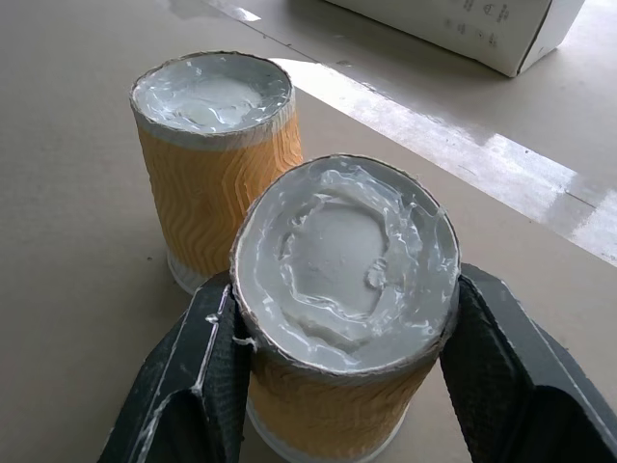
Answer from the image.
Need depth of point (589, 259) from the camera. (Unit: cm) The camera is 19.4cm from point (589, 259).
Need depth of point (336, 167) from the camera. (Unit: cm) The camera is 10.1cm from point (336, 167).
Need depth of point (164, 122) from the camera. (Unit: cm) The camera is 12.8cm from point (164, 122).
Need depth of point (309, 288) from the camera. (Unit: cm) The camera is 8.6cm from point (309, 288).
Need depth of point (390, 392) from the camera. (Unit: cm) The camera is 8.0cm from point (390, 392).
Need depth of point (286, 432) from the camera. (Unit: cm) The camera is 10.4cm from point (286, 432).
